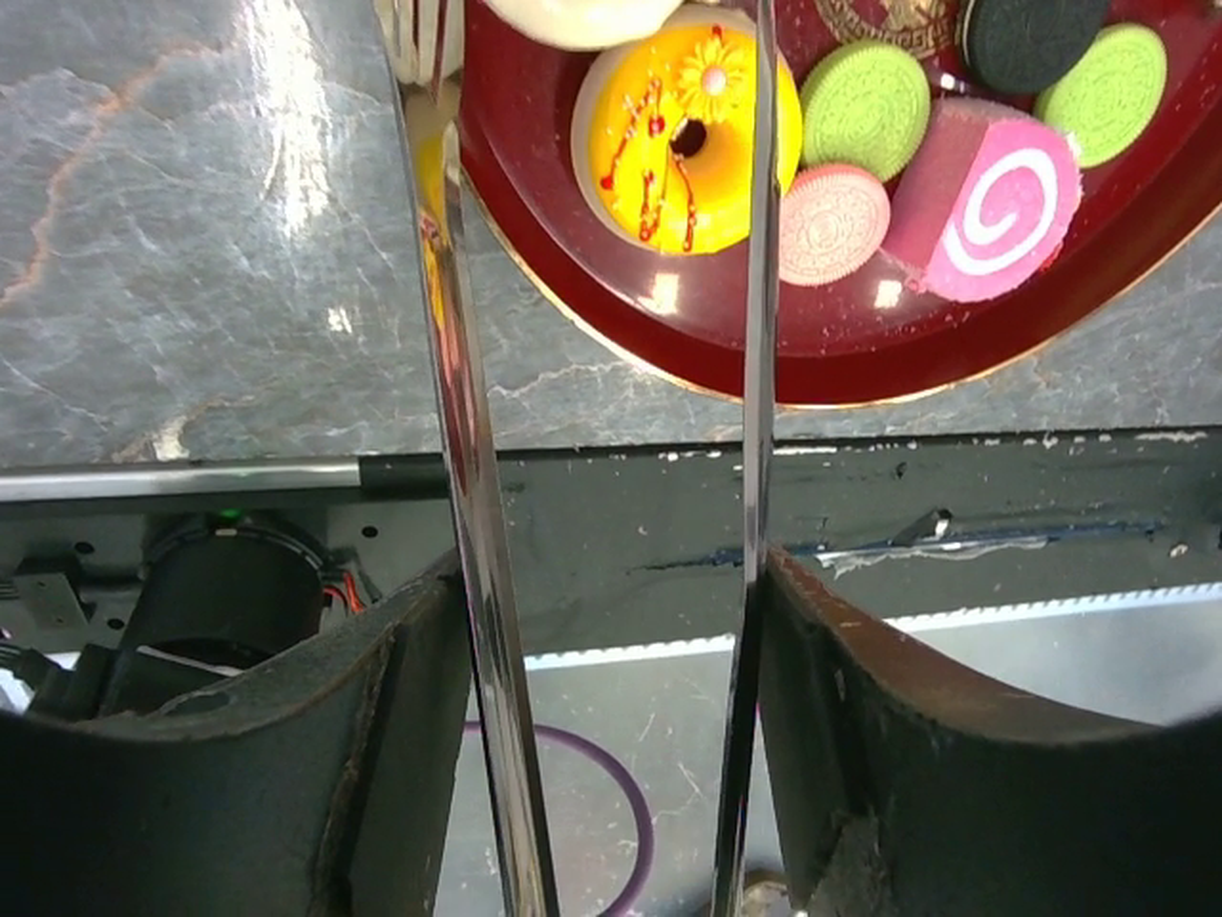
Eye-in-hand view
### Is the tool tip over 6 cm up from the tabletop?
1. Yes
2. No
1. Yes

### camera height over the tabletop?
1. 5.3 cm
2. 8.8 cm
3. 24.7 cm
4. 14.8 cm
3. 24.7 cm

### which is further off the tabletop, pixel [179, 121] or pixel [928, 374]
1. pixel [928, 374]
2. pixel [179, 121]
1. pixel [928, 374]

